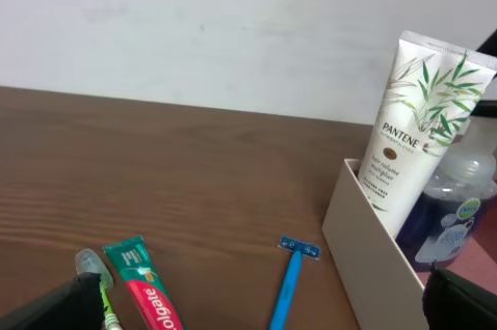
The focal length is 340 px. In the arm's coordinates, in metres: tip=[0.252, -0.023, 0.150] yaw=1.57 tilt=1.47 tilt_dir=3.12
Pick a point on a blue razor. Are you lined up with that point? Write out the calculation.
Blue razor: at (297, 246)
Going straight down, the gripper lands: below the image
Gap right in the image ≈ 0.068 m
Gap up in the image ≈ 0.182 m
Image right, in the arm's axes = (cos(yaw), sin(yaw)) = (cos(1.57), sin(1.57)) = (0.001, 1.000)
Image up, in the arm's axes = (-sin(yaw), cos(yaw)) = (-1.000, 0.001)
Move = gap right × image right + gap up × image up = 0.068 × (0.001, 1.000) + 0.182 × (-1.000, 0.001) = (-0.182, 0.068) m
New position = tip + move = (0.252, -0.023) + (-0.182, 0.068) = (0.070, 0.045) m
Distance to move = √((-0.182)² + 0.068²) = 0.194 m
Lined up (within 0.02 m)? 0.194 ≥ 0.02, so no
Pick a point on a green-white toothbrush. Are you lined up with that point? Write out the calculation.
Green-white toothbrush: at (89, 263)
Going straight down, the gripper lands: below the image
Gap right in the image ≈ -0.107 m
Gap up in the image ≈ 0.120 m
Image right, in the arm's axes = (cos(yaw), sin(yaw)) = (cos(1.57), sin(1.57)) = (0.001, 1.000)
Image up, in the arm's axes = (-sin(yaw), cos(yaw)) = (-1.000, 0.001)
Move = gap right × image right + gap up × image up = -0.107 × (0.001, 1.000) + 0.120 × (-1.000, 0.001) = (-0.120, -0.107) m
New position = tip + move = (0.252, -0.023) + (-0.120, -0.107) = (0.132, -0.130) m
Distance to move = √((-0.120)² + (-0.107)²) = 0.161 m
Lined up (within 0.02 m)? 0.161 ≥ 0.02, so no
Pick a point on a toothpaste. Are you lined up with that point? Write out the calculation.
Toothpaste: at (126, 252)
Going straight down, the gripper lands: below the image
Gap right in the image ≈ -0.088 m
Gap up in the image ≈ 0.146 m
Image right, in the arm's axes = (cos(yaw), sin(yaw)) = (cos(1.57), sin(1.57)) = (0.001, 1.000)
Image up, in the arm's axes = (-sin(yaw), cos(yaw)) = (-1.000, 0.001)
Move = gap right × image right + gap up × image up = -0.088 × (0.001, 1.000) + 0.146 × (-1.000, 0.001) = (-0.146, -0.088) m
New position = tip + move = (0.252, -0.023) + (-0.146, -0.088) = (0.106, -0.111) m
Distance to move = √((-0.146)² + (-0.088)²) = 0.170 m
Lined up (within 0.02 m)? 0.170 ≥ 0.02, so no
